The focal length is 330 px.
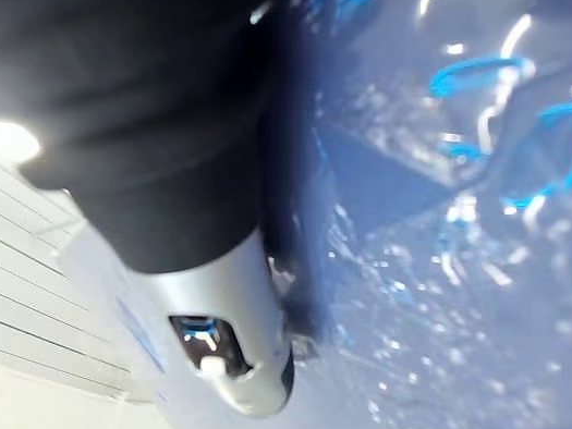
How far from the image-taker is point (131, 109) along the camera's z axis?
5.8cm

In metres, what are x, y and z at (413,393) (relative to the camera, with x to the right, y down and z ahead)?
(0.055, 0.078, 0.149)

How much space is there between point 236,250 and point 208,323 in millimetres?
25

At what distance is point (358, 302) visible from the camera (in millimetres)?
138

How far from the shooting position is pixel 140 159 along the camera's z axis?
0.207 feet

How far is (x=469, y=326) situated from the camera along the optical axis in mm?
120

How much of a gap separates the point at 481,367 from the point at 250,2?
0.140 m

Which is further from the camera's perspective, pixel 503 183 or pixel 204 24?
pixel 503 183

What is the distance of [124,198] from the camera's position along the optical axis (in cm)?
6.9

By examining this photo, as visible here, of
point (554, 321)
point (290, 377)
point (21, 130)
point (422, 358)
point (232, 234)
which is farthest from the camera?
point (290, 377)

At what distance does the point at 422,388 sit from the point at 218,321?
10.0 cm

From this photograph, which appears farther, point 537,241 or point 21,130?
point 537,241

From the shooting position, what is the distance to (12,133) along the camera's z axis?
0.189 ft

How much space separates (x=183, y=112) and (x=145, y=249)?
0.117ft

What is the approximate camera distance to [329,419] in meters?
0.189

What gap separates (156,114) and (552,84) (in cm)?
9.1

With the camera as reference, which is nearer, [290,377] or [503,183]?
[503,183]

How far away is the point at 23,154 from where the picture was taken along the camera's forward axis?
6.3cm

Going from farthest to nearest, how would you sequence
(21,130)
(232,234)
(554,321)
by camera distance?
(554,321) > (232,234) > (21,130)

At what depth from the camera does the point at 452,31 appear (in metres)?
0.085

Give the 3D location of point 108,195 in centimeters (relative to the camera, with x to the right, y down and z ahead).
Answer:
(-3.8, -0.4, 6.7)

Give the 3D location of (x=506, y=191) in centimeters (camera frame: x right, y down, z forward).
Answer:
(6.1, -0.7, 9.6)

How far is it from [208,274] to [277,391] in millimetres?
86
